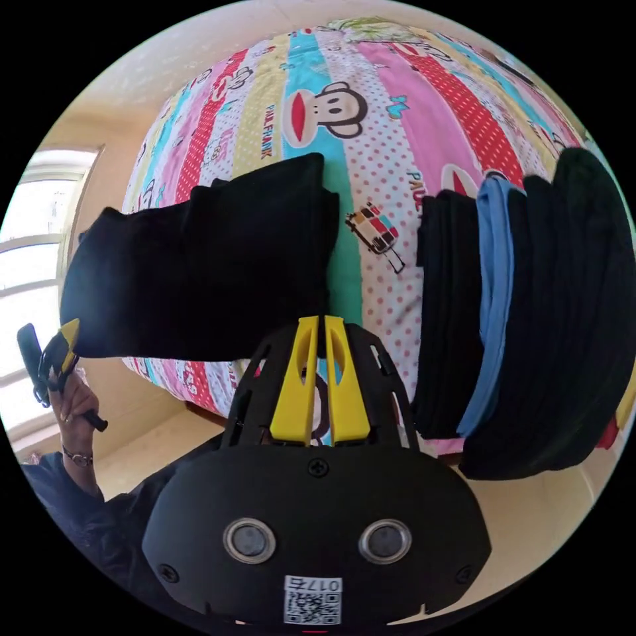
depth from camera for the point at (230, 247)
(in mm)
Approx. 239 millimeters
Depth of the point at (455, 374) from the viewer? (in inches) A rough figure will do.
Approx. 6 inches
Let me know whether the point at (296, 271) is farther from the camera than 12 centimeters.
Yes
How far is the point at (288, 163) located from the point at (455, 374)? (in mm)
Approx. 353 millimeters
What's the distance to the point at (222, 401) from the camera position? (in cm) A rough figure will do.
Approx. 33 centimeters
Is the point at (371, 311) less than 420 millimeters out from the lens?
Yes
